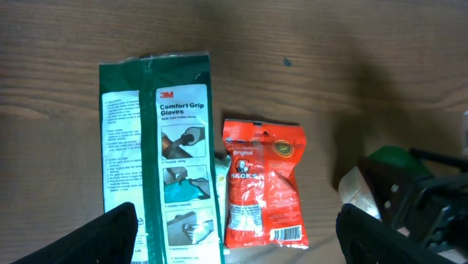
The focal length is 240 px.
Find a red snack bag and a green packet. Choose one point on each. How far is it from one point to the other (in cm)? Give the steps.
Red snack bag: pixel (265, 145), depth ≈ 30.2 cm
Green packet: pixel (155, 87), depth ≈ 28.2 cm
Difference across the image ≈ 15.1 cm
Depth difference = 30.2 − 28.2 = 2.0 cm
Straight-line distance = √(difference across the image² + depth difference²) = √(15.1² + 2.0²) = 15.2 cm
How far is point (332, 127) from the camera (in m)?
0.357
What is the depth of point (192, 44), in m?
0.325
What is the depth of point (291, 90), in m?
0.349
